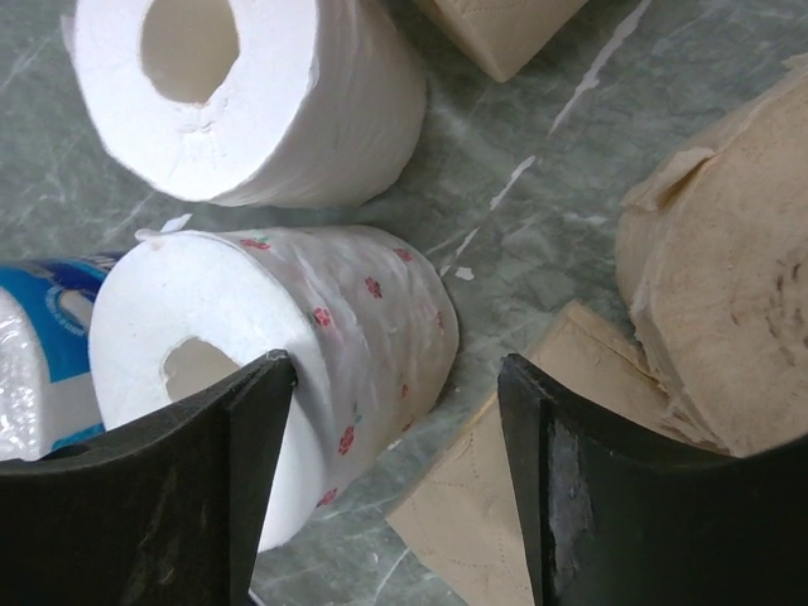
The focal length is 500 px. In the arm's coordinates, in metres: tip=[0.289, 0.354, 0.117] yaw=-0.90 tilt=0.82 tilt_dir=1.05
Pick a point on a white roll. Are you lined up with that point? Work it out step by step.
White roll: at (231, 101)
Spot straight below the gripper: (485, 307)
Offset right in the image ≈ -0.062 m
Offset up in the image ≈ 0.080 m
Image right, in the arm's axes = (cos(yaw), sin(yaw)) = (cos(-0.90), sin(-0.90)) = (0.622, -0.783)
Image up, in the arm's axes = (-sin(yaw), cos(yaw)) = (0.783, 0.622)
Move = offset right × image right + offset up × image up = -0.062 × (0.622, -0.783) + 0.080 × (0.783, 0.622) = (0.024, 0.098) m
Goal = tip + move = (0.289, 0.354) + (0.024, 0.098) = (0.313, 0.452) m
Distance to move = √(0.024² + 0.098²) = 0.101 m
Lined up (within 0.02 m)? 0.101 ≥ 0.02, so no
